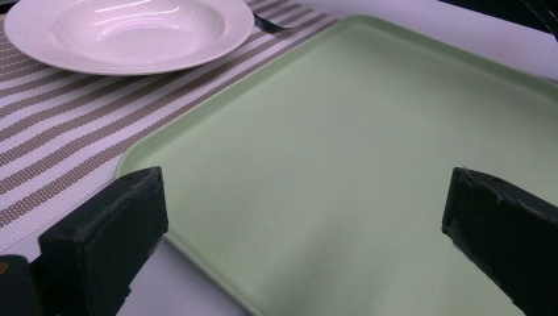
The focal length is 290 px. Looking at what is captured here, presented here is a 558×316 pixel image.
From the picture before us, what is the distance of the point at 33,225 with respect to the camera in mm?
161

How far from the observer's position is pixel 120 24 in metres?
0.305

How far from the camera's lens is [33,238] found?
15.6cm

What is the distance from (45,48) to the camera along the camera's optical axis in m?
0.225

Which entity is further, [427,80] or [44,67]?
[427,80]

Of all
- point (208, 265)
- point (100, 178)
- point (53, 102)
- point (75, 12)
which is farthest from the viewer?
point (75, 12)

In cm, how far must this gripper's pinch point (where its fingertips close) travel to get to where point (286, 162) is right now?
9.8

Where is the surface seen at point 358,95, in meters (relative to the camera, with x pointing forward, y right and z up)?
(0.278, 0.077, 0.061)

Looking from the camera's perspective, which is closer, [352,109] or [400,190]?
[400,190]

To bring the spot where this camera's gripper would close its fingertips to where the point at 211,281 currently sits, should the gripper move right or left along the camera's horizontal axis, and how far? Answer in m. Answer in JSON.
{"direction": "left", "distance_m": 0.046}

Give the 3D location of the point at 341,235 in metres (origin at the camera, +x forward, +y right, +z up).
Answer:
(0.177, 0.039, -0.048)

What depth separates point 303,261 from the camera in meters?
0.163

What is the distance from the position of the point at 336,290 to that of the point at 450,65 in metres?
0.314

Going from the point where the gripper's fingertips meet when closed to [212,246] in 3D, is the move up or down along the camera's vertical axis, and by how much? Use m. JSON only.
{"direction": "down", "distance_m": 0.043}

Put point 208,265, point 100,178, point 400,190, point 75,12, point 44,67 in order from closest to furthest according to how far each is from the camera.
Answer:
point 208,265
point 100,178
point 400,190
point 44,67
point 75,12

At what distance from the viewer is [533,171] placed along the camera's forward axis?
0.769ft

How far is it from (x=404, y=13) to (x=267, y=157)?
0.378 meters

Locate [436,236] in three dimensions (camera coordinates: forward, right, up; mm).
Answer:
(184, 102, -51)

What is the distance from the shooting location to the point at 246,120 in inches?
9.27

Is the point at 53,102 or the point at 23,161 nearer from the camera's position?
the point at 23,161

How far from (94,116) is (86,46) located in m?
0.092

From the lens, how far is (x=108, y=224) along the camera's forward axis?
6.1 cm

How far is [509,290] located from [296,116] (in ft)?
0.636

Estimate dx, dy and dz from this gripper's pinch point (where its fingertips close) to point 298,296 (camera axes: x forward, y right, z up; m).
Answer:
(0.037, 0.000, -0.066)

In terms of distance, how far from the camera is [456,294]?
0.161 metres

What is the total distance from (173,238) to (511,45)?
1.652ft

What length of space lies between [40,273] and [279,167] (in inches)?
6.34
